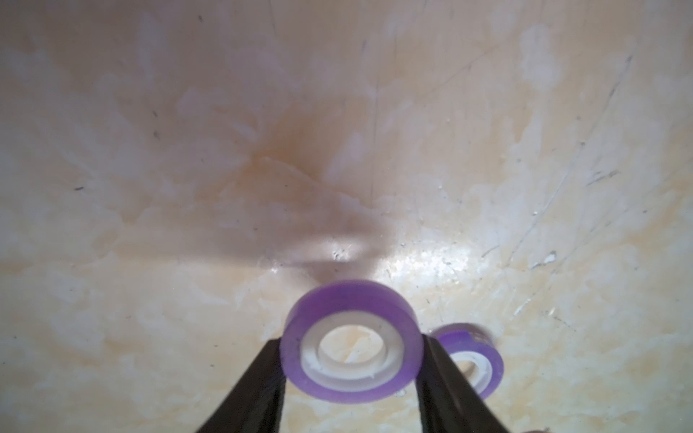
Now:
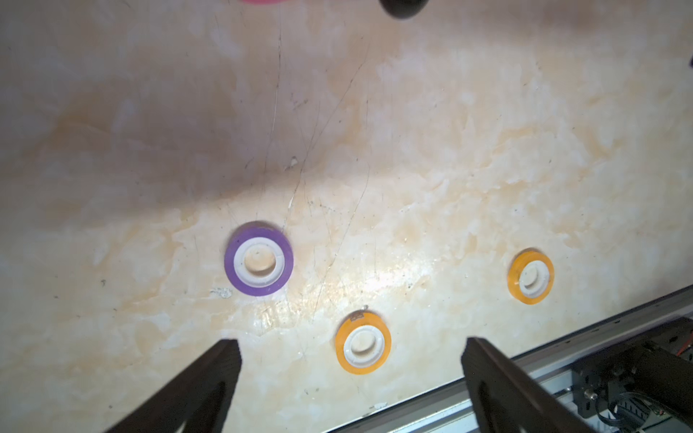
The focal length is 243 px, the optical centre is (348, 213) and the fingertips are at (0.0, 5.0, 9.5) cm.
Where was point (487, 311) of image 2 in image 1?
out of view
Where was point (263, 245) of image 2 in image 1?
[468, 356]
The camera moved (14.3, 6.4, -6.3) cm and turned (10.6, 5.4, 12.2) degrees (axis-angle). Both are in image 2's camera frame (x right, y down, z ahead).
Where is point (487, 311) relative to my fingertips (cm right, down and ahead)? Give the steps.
In image 1: out of view, so can't triangulate
Estimated depth ≈ 25.6 cm
Right of the camera ≈ 14.7 cm
Down from the camera ≈ 9.6 cm
From the fingertips = (right, down, depth) - fingertips = (14.7, 9.6, 25.6) - (0.0, 5.0, 9.5) = (14.7, 4.6, 16.1) cm
Between the fingers? no
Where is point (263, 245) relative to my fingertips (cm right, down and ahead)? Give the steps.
In image 1: (468, 356)
Lens distortion: small
With the camera's turn undone = (468, 356) rotated by (-10.6, -5.4, -12.2) degrees = (488, 384)
Disparity in x = 488 - 263 = 225 px
Pixels from centre = 488 - 348 = 140 px
Depth = (focal length * move right - pixels from centre * move ahead) / disparity = (243 * 14.3 - 140 * (-6.3)) / 225 = (3474.9 - (-882)) / 225 = 4356.9 / 225 = 19.4 cm
Right of the camera ≈ -6.7 cm
Down from the camera ≈ 2.4 cm
From the fingertips = (right, down, depth) - fingertips = (-6.7, 2.4, 19.4) - (0.0, 5.0, 9.5) = (-6.7, -2.6, 9.9) cm
Between the fingers? no
